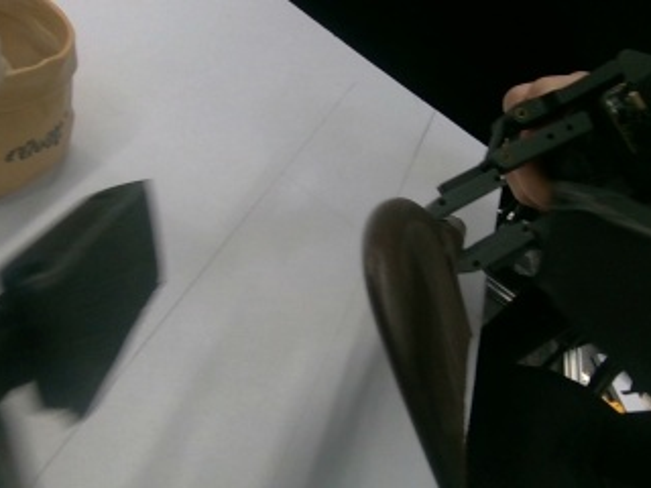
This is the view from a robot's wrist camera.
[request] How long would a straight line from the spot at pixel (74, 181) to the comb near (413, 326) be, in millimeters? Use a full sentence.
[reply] The distance separating the spot at pixel (74, 181) and the comb near (413, 326) is roughly 243mm.
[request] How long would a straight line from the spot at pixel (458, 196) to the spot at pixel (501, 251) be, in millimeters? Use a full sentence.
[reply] The distance separating the spot at pixel (458, 196) and the spot at pixel (501, 251) is roughly 30mm.
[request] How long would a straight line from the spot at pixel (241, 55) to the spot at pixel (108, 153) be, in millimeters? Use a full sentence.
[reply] The distance separating the spot at pixel (241, 55) and the spot at pixel (108, 153) is roughly 175mm.
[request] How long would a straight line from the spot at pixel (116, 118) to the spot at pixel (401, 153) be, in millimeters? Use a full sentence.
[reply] The distance separating the spot at pixel (116, 118) and the spot at pixel (401, 153) is roughly 257mm.
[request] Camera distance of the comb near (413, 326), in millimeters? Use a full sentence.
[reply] Along the camera's viewing axis, the comb near (413, 326) is 78mm out.
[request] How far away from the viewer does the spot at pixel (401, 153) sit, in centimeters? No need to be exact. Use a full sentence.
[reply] The spot at pixel (401, 153) sits 43cm from the camera.
